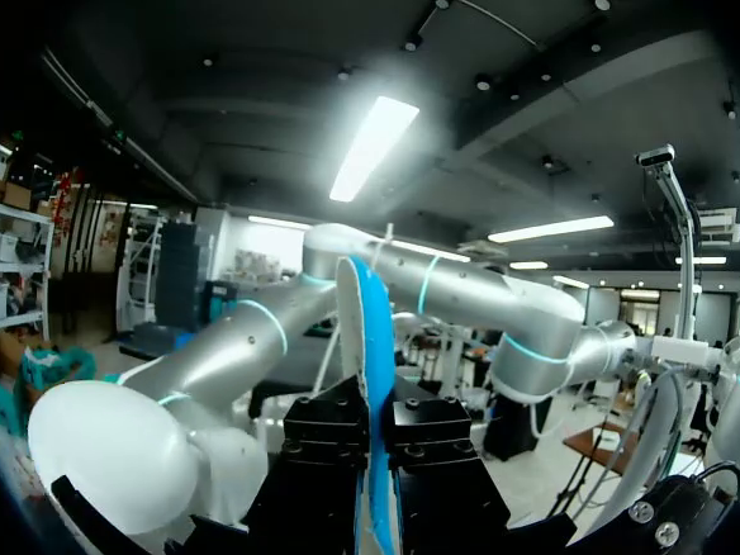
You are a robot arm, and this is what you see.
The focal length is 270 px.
1. Estimate the distance between the camera and point (x=455, y=227).
Options: 11.41 metres | 5.16 metres | 7.67 metres
5.16 metres
2. Estimate the distance between the camera and point (x=570, y=276).
Options: 4.90 metres | 10.39 metres | 22.01 metres
4.90 metres
3. Estimate the distance between the camera and point (x=199, y=295).
Options: 2.84 metres | 1.56 metres
1.56 metres
4. Estimate the distance between the camera and point (x=530, y=202).
Options: 6.90 metres | 31.19 metres | 14.67 metres | 3.25 metres
3.25 metres
5. Estimate the distance between the camera and point (x=599, y=195).
Options: 1.30 metres | 2.60 metres
2.60 metres
6. Estimate the distance between the camera and point (x=279, y=194).
Options: 4.78 metres | 9.09 metres
4.78 metres
7. How far back from the lens is point (x=355, y=172)?
Options: 1.81 metres | 2.58 metres
2.58 metres
8. Using depth, how far is point (x=455, y=227) from point (x=530, y=202)?
Options: 4.08 metres | 0.97 metres | 0.48 metres | 1.99 metres
1.99 metres
